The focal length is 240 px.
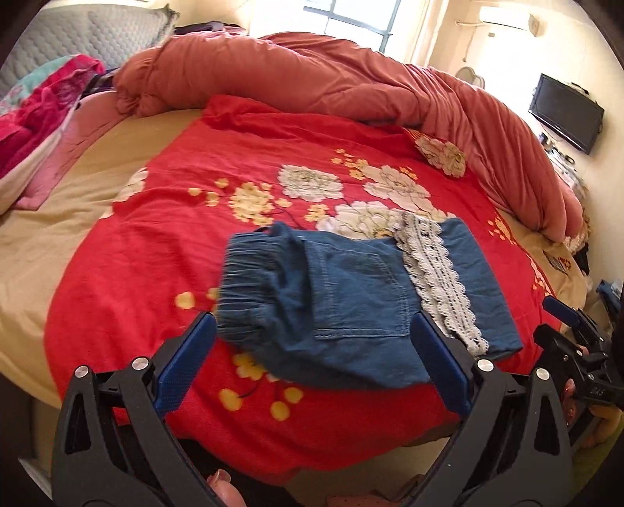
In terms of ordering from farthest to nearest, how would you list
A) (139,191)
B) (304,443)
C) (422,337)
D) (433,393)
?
(139,191) > (433,393) > (304,443) > (422,337)

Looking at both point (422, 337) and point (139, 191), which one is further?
point (139, 191)

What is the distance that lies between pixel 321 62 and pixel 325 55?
0.280ft

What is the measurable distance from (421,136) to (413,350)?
60.8cm

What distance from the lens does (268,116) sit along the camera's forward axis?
0.506m

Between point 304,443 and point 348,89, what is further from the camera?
point 348,89

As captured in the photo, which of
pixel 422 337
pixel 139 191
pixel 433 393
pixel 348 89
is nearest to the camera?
pixel 422 337

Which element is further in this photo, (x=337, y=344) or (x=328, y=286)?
(x=328, y=286)

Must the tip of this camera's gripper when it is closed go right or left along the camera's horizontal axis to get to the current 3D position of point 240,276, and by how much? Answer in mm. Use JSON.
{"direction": "left", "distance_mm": 53}

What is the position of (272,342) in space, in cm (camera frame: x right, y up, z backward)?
(-2.7, -6.4, -15.7)

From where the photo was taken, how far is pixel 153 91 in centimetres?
48.2

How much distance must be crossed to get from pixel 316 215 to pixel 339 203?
0.186 ft

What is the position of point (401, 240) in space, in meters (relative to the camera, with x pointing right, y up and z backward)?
(0.117, 0.012, -0.297)

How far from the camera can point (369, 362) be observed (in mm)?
160

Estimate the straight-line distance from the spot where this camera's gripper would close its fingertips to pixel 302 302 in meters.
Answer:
0.050

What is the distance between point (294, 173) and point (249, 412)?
360 mm

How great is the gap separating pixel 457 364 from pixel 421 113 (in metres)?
0.719

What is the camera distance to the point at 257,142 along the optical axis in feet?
1.505

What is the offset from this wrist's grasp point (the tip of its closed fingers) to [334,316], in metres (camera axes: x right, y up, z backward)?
(0.018, -0.015, -0.040)

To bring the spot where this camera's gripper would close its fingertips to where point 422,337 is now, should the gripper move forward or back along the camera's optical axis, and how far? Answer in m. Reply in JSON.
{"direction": "back", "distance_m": 0.034}

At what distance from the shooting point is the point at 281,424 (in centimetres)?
14.1

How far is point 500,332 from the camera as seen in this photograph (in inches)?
8.84

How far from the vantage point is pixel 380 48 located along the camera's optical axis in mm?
2296

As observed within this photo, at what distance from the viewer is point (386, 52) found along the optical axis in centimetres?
226.7

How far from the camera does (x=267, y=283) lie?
0.571 feet

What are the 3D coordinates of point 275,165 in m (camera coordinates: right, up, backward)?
(-0.062, 0.146, -0.401)

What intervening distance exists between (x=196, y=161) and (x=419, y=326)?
0.387m
